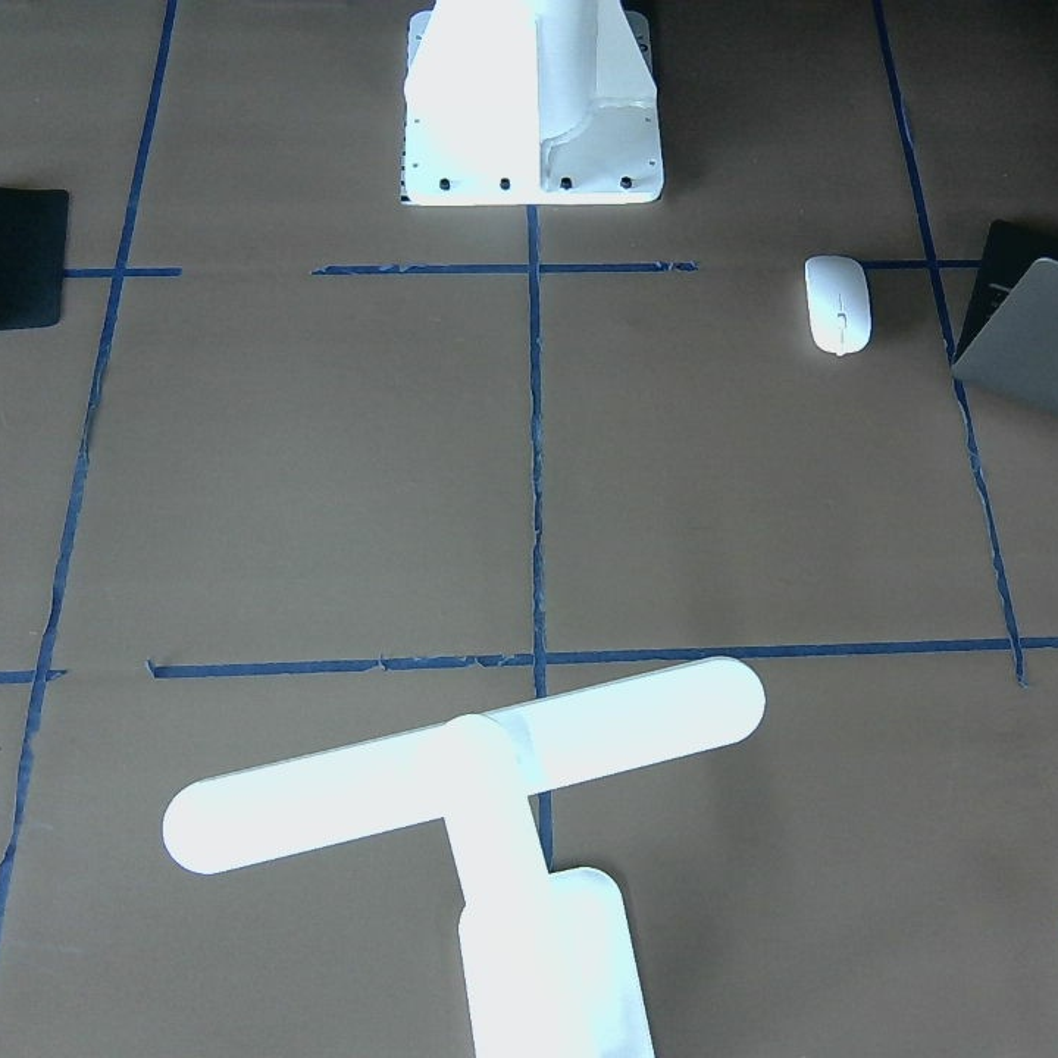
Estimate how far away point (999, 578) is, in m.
0.885
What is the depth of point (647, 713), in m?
0.476
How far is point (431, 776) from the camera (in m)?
0.458
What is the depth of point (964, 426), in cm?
94.2
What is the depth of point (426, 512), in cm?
88.4
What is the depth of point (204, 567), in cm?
85.3
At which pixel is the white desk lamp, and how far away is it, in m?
(548, 961), 0.420 m
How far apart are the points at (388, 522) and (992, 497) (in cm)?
54.0
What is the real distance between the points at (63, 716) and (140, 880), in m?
0.151
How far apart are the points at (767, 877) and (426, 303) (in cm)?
60.2
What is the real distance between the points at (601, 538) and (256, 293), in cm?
41.6
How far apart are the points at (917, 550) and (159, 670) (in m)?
0.643
